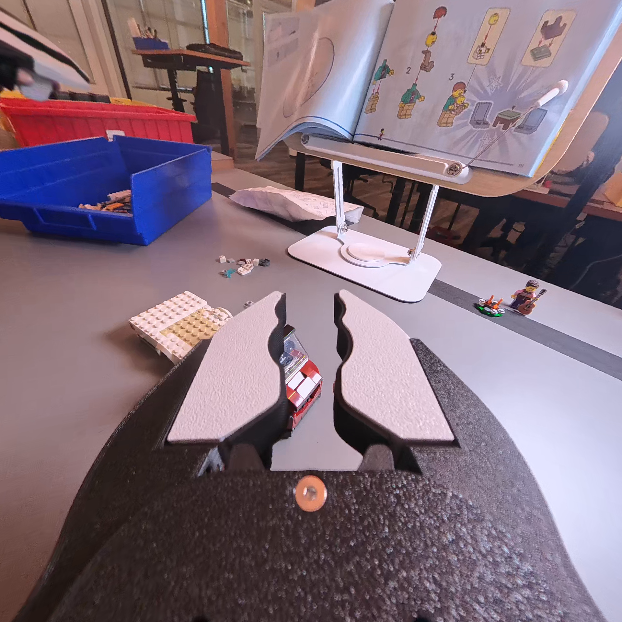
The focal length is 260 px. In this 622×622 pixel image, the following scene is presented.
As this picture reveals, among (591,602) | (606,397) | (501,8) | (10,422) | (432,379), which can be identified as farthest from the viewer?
(606,397)

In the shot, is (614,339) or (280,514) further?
(614,339)

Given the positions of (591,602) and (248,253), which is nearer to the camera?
(591,602)

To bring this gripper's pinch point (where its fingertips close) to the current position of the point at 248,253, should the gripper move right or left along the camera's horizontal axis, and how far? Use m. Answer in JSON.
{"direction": "left", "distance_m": 0.099}

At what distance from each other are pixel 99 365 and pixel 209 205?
439mm

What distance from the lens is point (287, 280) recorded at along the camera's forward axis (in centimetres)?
36.5

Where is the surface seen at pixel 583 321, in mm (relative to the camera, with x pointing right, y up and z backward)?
(368, -15, -352)

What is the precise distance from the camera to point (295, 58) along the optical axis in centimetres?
32.5

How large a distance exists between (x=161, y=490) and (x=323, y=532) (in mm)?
34

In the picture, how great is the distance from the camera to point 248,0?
4.441 meters

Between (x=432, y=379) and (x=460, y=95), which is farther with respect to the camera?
(x=460, y=95)

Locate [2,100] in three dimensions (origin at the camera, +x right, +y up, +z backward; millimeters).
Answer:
(-806, 549, -681)

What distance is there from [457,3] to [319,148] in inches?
6.71

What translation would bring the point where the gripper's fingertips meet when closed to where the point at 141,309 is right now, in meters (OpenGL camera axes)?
(-0.190, -0.007, -0.148)

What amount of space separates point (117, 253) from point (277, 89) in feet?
1.048

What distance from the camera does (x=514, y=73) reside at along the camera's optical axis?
228mm

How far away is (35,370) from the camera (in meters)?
0.221

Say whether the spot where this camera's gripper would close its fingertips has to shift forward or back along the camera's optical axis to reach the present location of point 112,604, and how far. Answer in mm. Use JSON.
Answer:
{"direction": "back", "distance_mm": 107}

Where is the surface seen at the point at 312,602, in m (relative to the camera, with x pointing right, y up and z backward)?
(0.000, -0.042, -0.038)

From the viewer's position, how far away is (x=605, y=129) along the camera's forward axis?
1.045 metres

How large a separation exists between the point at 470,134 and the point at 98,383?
1.327ft

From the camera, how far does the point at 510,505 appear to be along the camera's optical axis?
0.169ft

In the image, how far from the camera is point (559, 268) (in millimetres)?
1571

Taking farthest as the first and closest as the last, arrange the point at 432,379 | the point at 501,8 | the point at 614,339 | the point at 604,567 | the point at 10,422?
the point at 614,339 > the point at 501,8 > the point at 10,422 > the point at 604,567 > the point at 432,379

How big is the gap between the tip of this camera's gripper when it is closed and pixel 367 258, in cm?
29.5

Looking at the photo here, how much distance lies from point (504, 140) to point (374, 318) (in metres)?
0.260

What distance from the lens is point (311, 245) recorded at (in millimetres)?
452
